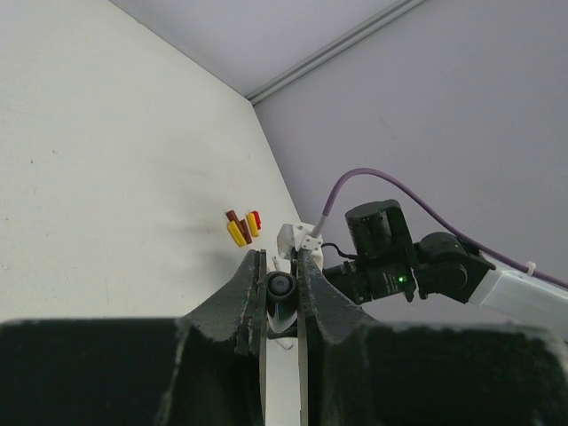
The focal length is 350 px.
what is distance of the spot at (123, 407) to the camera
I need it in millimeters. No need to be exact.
29 mm.

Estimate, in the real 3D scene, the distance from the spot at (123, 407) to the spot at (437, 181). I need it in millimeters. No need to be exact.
847 mm.

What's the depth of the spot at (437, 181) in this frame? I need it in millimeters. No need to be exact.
789 mm.

